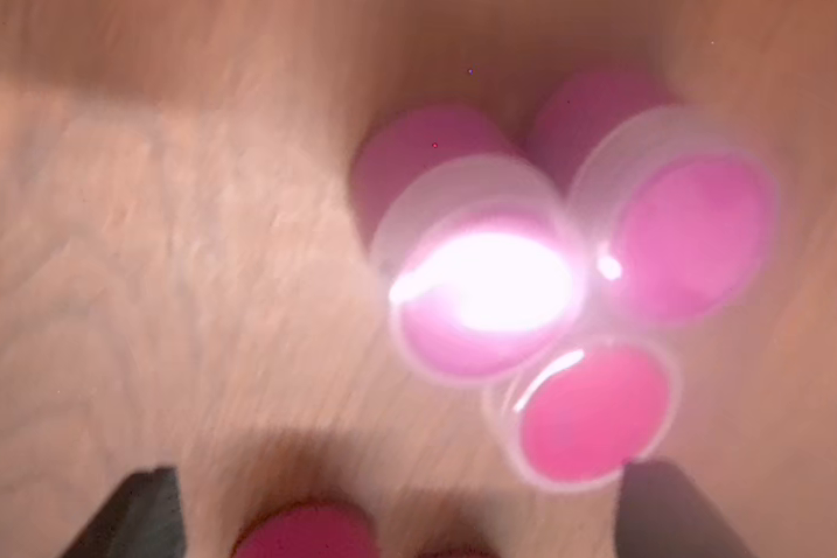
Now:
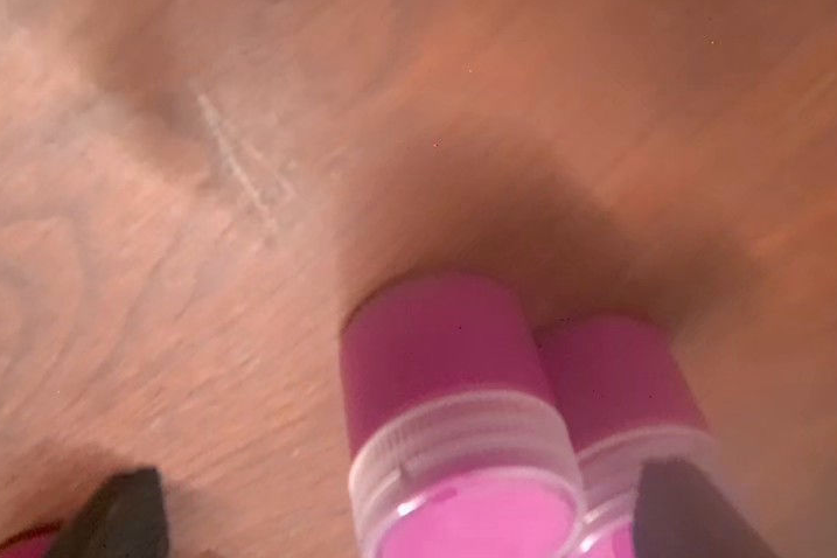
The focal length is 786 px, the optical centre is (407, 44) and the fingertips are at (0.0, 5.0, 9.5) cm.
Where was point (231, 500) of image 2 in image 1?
[385, 429]
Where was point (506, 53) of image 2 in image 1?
out of view
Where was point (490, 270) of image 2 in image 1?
[435, 95]
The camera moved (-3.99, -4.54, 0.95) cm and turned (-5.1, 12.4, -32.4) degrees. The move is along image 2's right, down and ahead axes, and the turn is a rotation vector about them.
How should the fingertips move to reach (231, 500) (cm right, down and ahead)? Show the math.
Same point in image 1: (385, 429)
Lens distortion: small
With the camera's turn undone = (385, 429) rotated by (5.1, -12.4, 32.4) degrees = (33, 248)
Disparity in y = 248 − 500 = -252 px
Pixels from centre = 248 − 44 = 204 px
Depth = (focal length × move down − pixels from centre × move ahead) ÷ disparity = (786 × (-4.54) − 204 × 0.95) ÷ (-252) = (-3568.44 − 193.8) ÷ (-252) = -3762.24 ÷ (-252) = 14.9 cm
Right of the camera ≈ -3.3 cm
Down from the camera ≈ 8.1 cm
Offset = (right, down, depth) − fingertips = (-3.3, 8.1, 14.9) − (0.0, 5.0, 9.5) = (-3.3, 3.1, 5.4) cm
Between the fingers? no
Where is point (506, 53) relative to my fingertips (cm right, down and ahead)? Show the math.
Same point in image 1: out of view, so can't triangulate
Depth by eye ≈ 10.8 cm
Right of the camera = (x − centre x) × depth ÷ focal length = (506 − 407) × 10.8 ÷ 786 = 1.4 cm
Down from the camera = (y − centre y) × depth ÷ focal length = (53 − 44) × 10.8 ÷ 786 = 0.1 cm
Offset = (right, down, depth) − fingertips = (1.4, 0.1, 10.8) − (0.0, 5.0, 9.5) = (1.4, -4.9, 1.3) cm
Between the fingers? no
